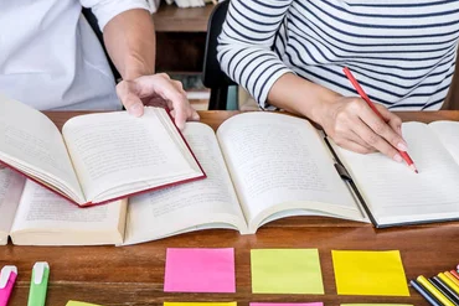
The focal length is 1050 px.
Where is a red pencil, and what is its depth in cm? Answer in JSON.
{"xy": [376, 112], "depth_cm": 118.7}
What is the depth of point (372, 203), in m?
1.081
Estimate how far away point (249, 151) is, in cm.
114.6
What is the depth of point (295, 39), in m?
1.425
